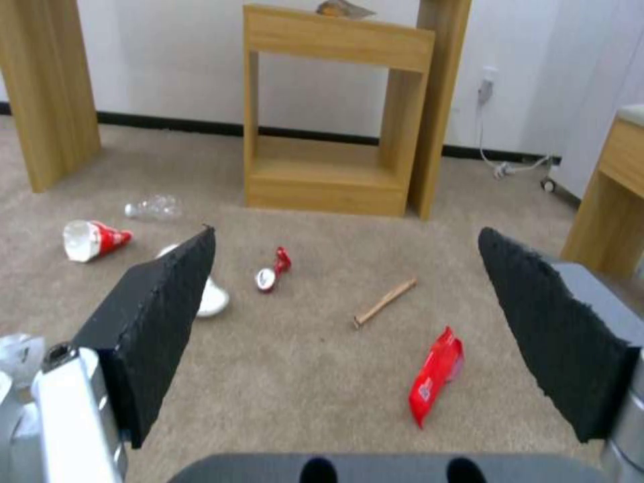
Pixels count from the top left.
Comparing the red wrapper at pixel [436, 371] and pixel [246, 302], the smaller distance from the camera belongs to the red wrapper at pixel [436, 371].
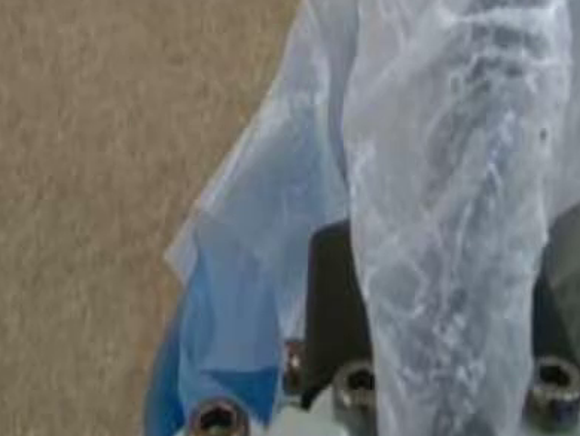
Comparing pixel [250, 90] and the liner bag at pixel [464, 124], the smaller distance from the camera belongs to the liner bag at pixel [464, 124].
